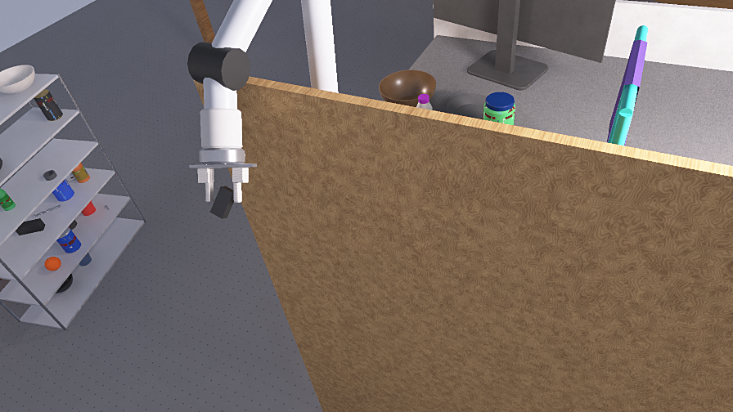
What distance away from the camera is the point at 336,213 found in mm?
1014

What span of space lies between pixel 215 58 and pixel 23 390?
79.15 inches

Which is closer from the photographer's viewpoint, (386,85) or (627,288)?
(627,288)

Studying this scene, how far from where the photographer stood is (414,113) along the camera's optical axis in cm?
76.1

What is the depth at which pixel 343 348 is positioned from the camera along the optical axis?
1430mm

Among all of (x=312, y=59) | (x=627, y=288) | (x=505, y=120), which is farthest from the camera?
(x=505, y=120)

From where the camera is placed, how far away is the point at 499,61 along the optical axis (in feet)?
5.47

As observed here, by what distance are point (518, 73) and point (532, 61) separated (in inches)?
3.54

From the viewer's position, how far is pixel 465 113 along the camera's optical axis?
5.097 ft

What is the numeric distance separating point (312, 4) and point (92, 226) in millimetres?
2073

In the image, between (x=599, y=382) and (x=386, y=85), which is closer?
(x=599, y=382)

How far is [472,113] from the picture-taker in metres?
1.55

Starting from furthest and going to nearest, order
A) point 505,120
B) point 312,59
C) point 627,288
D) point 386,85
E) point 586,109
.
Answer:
point 386,85 → point 586,109 → point 505,120 → point 312,59 → point 627,288

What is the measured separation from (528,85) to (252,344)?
4.778 ft

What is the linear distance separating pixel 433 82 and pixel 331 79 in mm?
682

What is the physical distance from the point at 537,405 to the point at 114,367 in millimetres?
1747

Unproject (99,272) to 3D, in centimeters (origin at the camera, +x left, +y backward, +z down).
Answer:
(129.4, -252.3, 32.3)

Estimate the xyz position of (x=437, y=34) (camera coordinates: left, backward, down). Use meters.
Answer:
(-0.263, -1.932, -0.636)

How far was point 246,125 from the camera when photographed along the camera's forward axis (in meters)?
0.96

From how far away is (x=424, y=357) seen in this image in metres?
1.25

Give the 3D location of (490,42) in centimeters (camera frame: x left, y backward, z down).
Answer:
(-43.9, -184.6, -57.8)

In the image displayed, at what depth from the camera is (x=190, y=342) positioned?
2.19 m

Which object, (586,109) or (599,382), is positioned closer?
(599,382)
